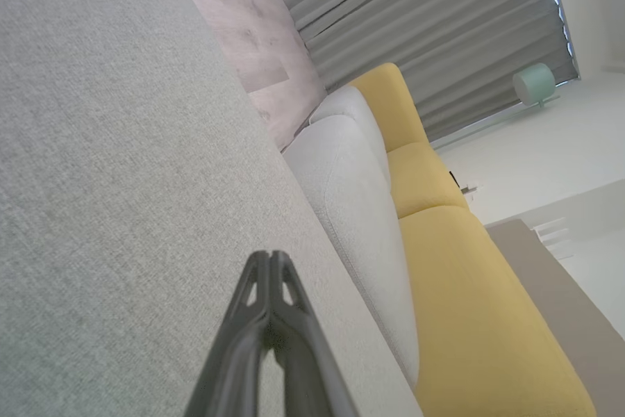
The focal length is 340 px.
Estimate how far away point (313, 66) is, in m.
3.21
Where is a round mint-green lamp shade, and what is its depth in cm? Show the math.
Location: (535, 85)
Opposite edges: (527, 68), (543, 101)
Size in pixels = sqrt((543 - 527)^2 + (101 - 68)^2) = 37 px
Real size: about 28.5 cm
Depth = focal length * real size / size in pixels = 340 * 28.5 / 37 = 261.9 cm
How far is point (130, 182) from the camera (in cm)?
17.1
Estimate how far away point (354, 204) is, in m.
0.75
